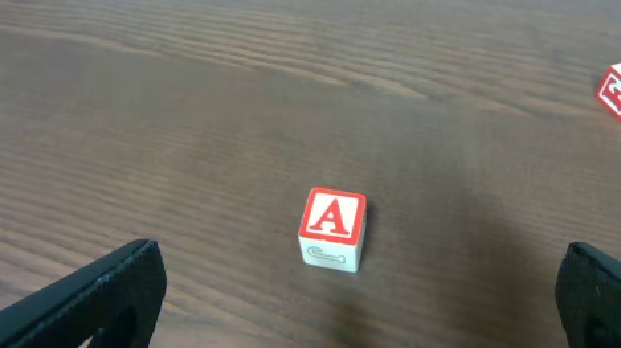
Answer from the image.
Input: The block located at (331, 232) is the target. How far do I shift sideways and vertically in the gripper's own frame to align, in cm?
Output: 1.2 to the left and 7.5 down
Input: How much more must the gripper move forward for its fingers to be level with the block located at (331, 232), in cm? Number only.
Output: 9.5
